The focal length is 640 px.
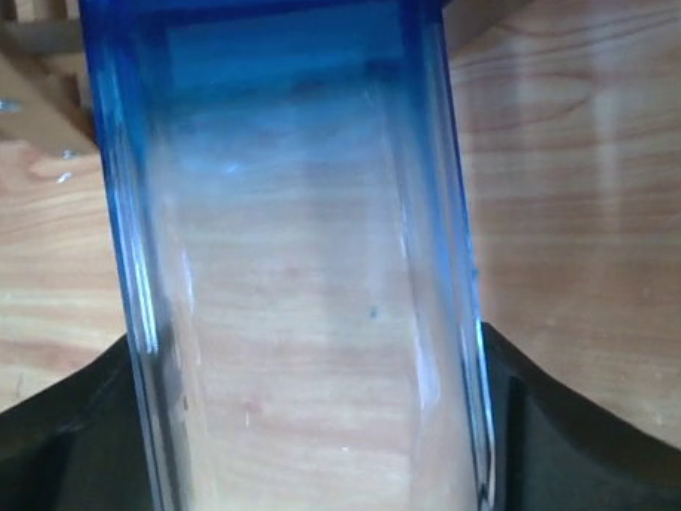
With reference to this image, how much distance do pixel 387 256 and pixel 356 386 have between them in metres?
0.020

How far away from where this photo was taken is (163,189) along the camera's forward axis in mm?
95

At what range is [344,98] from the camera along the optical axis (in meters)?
0.097

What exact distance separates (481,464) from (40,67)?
0.125m

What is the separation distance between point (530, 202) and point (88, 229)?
0.652ft

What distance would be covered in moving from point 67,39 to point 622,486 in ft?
0.457

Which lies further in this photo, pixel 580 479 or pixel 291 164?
pixel 291 164

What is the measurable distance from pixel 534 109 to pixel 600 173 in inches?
1.00

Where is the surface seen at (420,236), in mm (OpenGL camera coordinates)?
(12, 3, -98)

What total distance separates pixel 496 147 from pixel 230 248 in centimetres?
11.2

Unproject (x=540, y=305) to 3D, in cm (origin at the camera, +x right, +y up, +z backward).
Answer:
(5.8, -1.4, -18.4)

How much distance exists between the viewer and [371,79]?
97mm

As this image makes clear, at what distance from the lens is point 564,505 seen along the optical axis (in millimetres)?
78

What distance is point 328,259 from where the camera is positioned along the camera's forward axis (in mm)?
97

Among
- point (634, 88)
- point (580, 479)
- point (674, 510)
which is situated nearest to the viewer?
point (674, 510)

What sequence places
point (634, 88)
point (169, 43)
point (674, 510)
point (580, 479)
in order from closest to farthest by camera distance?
point (674, 510)
point (580, 479)
point (169, 43)
point (634, 88)

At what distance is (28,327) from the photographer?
0.325 m

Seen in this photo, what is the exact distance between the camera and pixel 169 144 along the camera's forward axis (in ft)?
0.313

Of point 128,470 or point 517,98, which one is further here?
point 517,98

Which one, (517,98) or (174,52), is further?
(517,98)

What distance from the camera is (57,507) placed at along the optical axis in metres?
0.078

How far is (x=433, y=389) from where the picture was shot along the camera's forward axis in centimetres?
9.9

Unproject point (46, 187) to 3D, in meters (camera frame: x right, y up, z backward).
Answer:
(-0.137, 0.032, -0.302)
